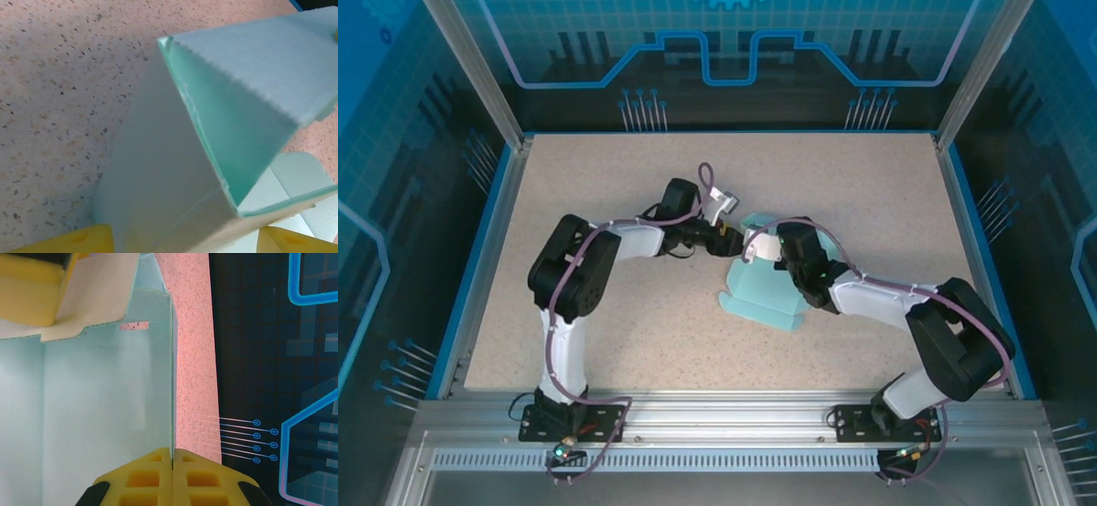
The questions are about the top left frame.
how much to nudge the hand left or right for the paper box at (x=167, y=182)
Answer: 0.5 cm left, approximately.
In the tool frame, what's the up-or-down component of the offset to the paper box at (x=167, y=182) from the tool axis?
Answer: Nudge it 3.0 cm up.
